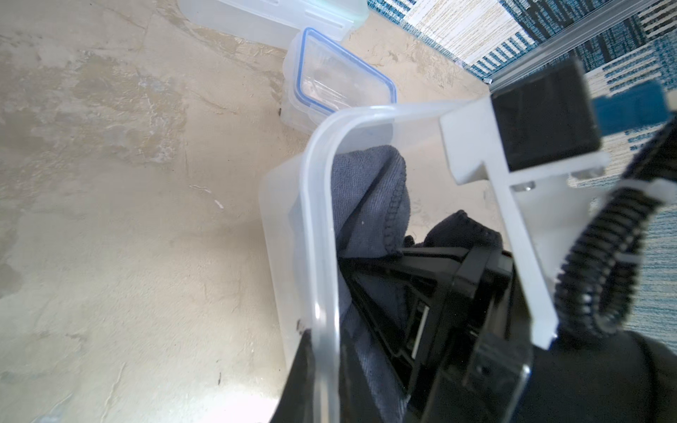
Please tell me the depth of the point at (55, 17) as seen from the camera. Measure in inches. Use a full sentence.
The distance from the camera to the point at (55, 17) is 6.8 inches.
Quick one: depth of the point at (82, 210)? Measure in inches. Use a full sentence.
Relative to the camera, the point at (82, 210) sits at a depth of 6.3 inches.
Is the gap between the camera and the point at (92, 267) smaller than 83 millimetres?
No.
